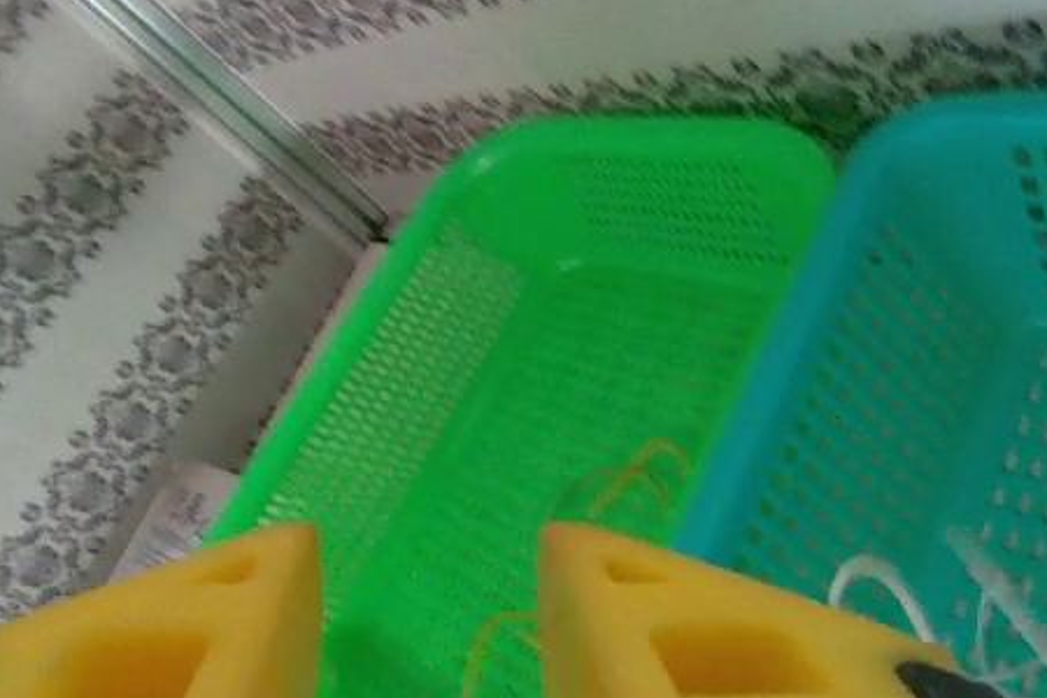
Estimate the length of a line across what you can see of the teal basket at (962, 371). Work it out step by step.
Actual span ≈ 18.6 cm
Edge pixels: (922, 108), (922, 603)
Span in the image = 603 - 108 = 495 px
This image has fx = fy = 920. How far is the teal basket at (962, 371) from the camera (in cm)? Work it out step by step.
Distance = focal length * actual span / span in the image = 920 * 18.6 / 495 = 34.6 cm
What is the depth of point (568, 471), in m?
0.484
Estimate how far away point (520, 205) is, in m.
0.558
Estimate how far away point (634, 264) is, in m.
0.541
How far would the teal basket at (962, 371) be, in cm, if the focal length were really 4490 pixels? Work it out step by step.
Distance = focal length * actual span / span in the image = 4490 * 18.6 / 495 = 168.7 cm
